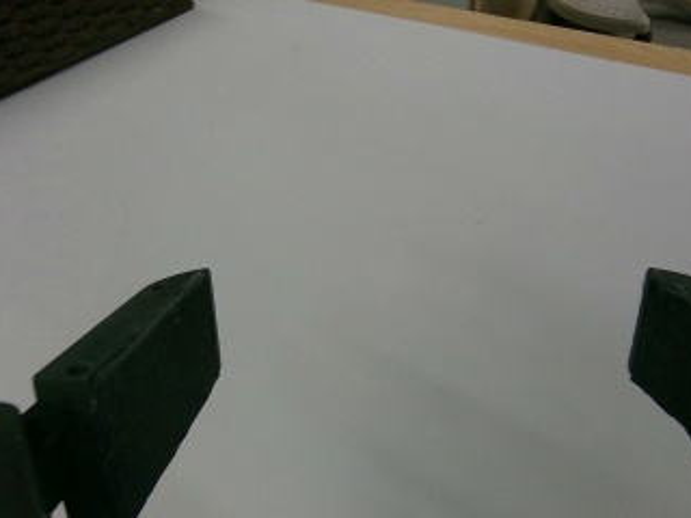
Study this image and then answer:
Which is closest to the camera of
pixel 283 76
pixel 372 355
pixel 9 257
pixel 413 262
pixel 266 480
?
pixel 266 480

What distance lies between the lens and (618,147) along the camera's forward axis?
0.915ft

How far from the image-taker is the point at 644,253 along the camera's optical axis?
0.22m

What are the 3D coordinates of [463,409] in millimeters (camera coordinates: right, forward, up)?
(46, 182, -59)

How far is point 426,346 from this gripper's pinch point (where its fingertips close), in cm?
9.8

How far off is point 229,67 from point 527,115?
0.25m

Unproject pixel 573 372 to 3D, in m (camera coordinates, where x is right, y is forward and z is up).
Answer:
(0.093, 0.185, -0.046)

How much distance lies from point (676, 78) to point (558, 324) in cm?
25.4

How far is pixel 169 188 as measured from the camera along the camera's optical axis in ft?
0.99

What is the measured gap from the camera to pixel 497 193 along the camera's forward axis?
0.865 ft

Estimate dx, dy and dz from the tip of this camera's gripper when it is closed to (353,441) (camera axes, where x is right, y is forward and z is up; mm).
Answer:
(-14, 68, -63)

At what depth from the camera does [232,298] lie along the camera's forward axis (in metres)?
0.23

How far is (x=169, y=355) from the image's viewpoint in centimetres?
7.7

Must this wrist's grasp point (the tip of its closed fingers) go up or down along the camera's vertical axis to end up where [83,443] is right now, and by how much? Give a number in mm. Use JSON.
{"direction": "down", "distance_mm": 17}

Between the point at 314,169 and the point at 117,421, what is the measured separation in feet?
0.81

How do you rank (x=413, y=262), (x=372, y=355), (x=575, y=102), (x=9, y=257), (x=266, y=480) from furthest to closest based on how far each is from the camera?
(x=575, y=102) → (x=9, y=257) → (x=413, y=262) → (x=372, y=355) → (x=266, y=480)

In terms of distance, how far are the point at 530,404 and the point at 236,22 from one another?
0.46 metres

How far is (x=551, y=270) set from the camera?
0.22 meters

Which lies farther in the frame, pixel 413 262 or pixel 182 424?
pixel 413 262

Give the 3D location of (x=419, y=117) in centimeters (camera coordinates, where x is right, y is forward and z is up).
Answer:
(5.3, 32.5, 9.9)

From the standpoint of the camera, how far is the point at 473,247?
238 millimetres

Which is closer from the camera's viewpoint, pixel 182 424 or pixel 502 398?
pixel 182 424

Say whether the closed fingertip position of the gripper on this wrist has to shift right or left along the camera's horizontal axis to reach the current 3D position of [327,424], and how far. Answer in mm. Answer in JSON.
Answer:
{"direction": "left", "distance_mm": 24}

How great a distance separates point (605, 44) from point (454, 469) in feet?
1.36

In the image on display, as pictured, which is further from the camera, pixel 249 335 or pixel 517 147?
pixel 517 147

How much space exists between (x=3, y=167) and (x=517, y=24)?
0.45 m

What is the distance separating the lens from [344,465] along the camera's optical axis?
173 millimetres
